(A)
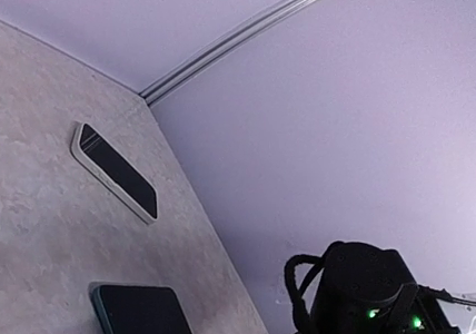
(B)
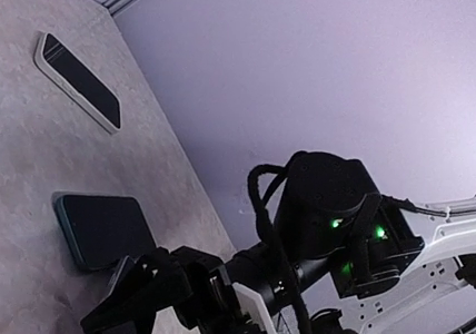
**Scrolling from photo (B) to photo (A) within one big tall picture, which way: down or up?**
up

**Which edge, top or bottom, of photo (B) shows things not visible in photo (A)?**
bottom

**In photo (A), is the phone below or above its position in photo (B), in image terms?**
below

